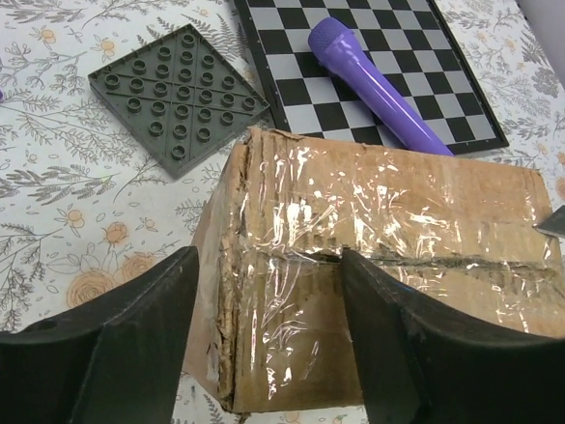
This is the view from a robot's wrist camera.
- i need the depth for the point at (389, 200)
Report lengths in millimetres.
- 164 mm
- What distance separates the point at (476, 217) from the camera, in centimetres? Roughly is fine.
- 17 cm
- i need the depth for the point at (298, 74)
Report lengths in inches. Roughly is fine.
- 17 in
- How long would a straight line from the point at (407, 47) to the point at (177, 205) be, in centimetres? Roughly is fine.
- 37 cm
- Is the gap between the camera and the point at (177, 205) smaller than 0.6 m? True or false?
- true
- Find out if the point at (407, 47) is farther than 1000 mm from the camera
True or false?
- false
